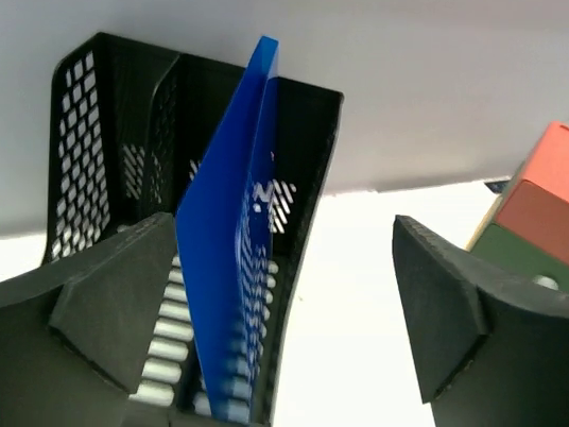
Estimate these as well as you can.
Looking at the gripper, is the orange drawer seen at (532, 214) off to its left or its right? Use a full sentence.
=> To center on the orange drawer seen at (532, 214), the arm must translate right.
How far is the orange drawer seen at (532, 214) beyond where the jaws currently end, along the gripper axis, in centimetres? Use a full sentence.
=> The orange drawer seen at (532, 214) lies ahead of the gripper tips, along the gripper axis, by 19.2 centimeters.
